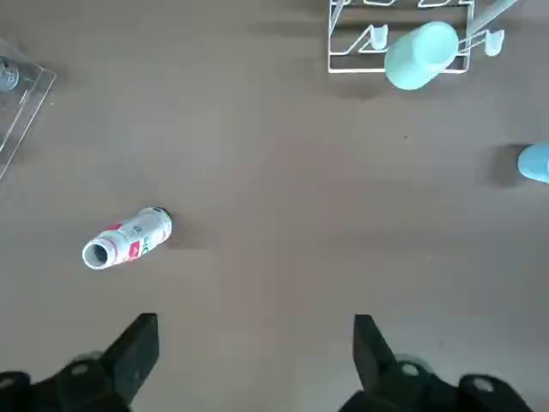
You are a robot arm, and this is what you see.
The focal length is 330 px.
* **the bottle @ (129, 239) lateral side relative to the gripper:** Left
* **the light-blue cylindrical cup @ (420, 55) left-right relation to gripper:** Right
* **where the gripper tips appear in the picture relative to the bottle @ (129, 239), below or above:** Below
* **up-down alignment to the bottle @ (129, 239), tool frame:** Down: 27 mm
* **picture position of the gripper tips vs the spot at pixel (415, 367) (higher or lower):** Higher
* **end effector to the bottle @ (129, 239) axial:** 292 mm
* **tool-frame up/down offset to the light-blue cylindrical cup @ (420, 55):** Up: 206 mm
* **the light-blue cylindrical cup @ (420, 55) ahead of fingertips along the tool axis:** 276 mm
